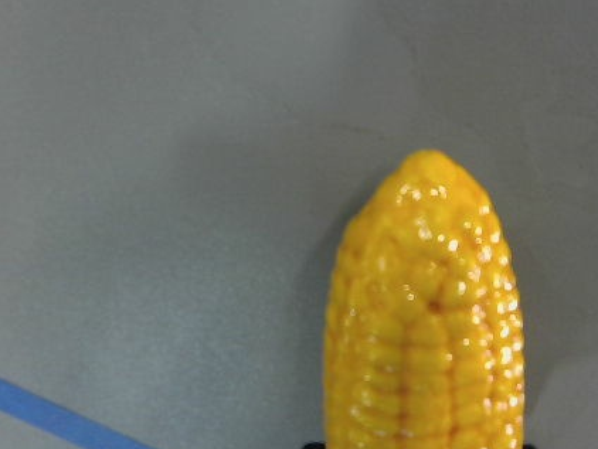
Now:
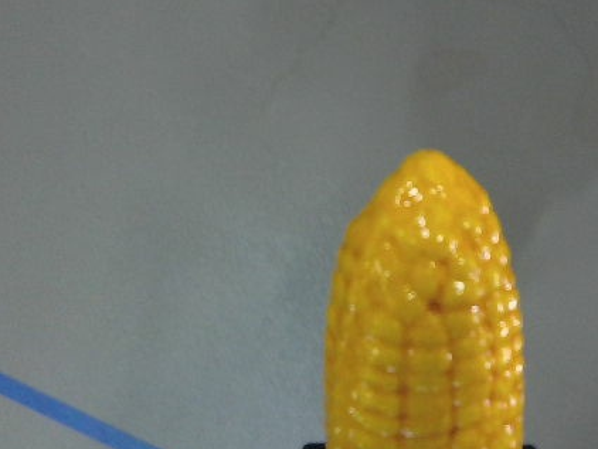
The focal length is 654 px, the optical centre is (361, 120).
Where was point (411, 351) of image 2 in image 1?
moved
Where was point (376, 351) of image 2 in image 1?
moved
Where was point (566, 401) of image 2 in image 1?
[317, 160]
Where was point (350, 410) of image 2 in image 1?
moved
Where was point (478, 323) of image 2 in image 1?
moved
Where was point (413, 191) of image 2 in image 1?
moved
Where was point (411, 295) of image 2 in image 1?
moved
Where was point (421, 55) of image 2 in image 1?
out of view
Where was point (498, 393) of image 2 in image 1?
moved
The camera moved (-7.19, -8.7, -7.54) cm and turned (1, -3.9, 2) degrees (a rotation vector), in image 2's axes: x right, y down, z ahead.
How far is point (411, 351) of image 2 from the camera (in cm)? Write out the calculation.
Same point in image 1: it moved, so can't triangulate
Depth ≈ 13.9 cm
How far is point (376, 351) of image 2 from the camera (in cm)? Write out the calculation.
Same point in image 1: it moved, so can't triangulate
Depth ≈ 14.0 cm
